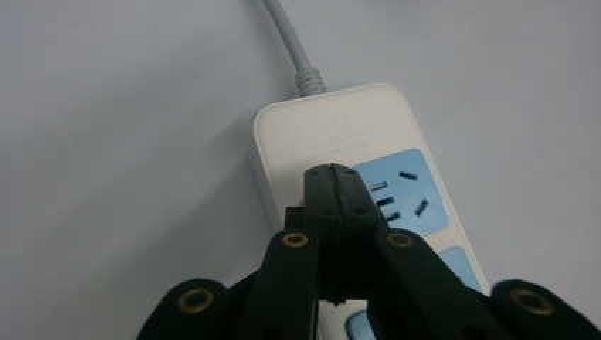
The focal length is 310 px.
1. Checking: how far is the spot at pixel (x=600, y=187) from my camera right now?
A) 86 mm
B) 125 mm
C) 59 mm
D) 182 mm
D
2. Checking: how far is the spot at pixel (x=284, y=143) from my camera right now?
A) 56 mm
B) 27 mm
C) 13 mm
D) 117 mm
D
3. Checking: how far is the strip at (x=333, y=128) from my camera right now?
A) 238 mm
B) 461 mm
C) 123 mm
C
